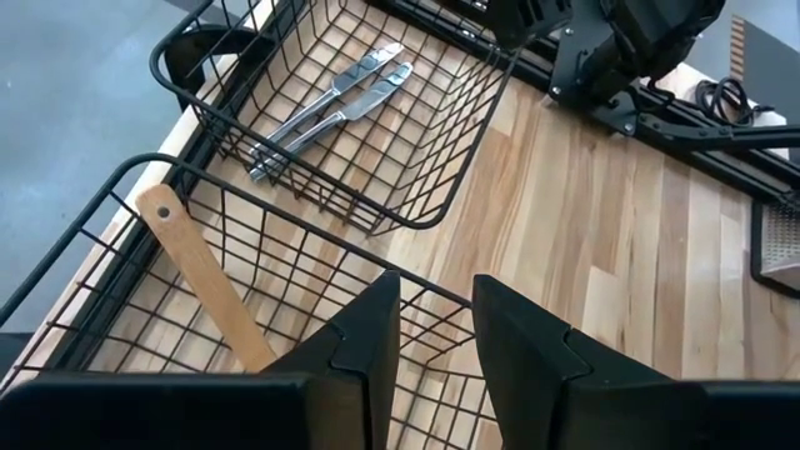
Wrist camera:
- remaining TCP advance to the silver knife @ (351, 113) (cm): 34.4
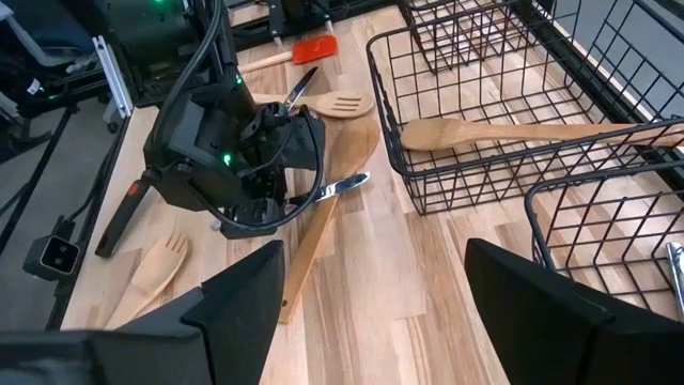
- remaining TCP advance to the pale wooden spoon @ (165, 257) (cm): 29.4
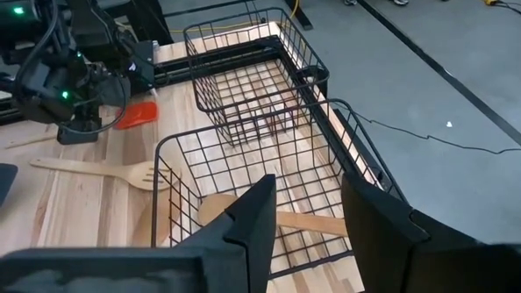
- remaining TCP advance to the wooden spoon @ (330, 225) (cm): 20.5
